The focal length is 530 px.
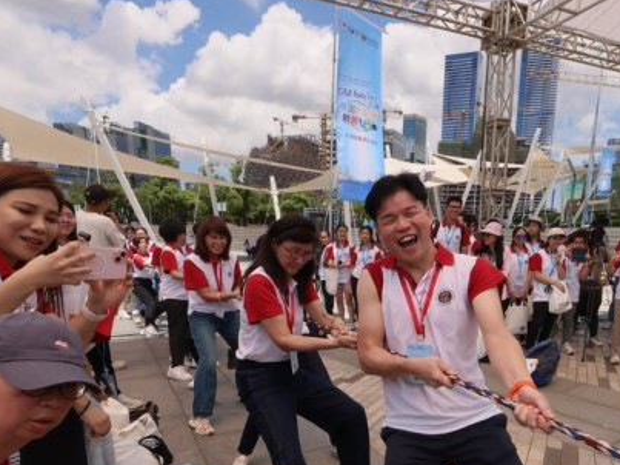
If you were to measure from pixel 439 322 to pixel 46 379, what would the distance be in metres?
1.43

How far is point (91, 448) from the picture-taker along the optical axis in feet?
8.15

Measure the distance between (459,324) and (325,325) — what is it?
4.07 ft

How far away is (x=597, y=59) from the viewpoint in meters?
13.6

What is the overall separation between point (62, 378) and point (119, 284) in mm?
1782

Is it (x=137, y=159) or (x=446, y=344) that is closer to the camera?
(x=446, y=344)

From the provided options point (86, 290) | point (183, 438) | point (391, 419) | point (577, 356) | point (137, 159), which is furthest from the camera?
point (137, 159)

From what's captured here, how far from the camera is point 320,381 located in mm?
3192

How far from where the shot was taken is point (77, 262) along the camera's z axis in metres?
1.96

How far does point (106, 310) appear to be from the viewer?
2.80 meters

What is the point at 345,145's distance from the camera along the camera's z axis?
12.8 m

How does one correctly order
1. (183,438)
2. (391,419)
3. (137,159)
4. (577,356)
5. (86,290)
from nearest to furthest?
(391,419) < (86,290) < (183,438) < (577,356) < (137,159)

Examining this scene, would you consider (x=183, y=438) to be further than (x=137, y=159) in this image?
No

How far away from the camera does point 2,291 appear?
1817 millimetres

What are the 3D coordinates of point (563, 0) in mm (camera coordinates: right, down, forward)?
(4950, -4206, 10511)

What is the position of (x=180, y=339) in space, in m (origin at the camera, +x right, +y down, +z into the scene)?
(-1.59, 1.49, 7.08)

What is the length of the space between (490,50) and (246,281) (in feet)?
38.8

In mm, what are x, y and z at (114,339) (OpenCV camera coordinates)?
(-3477, 2150, 10310)

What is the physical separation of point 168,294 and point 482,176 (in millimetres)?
10072

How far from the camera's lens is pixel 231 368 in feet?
24.7

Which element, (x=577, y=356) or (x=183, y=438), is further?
(x=577, y=356)

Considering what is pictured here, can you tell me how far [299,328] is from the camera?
3434 mm

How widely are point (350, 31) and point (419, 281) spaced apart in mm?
10916
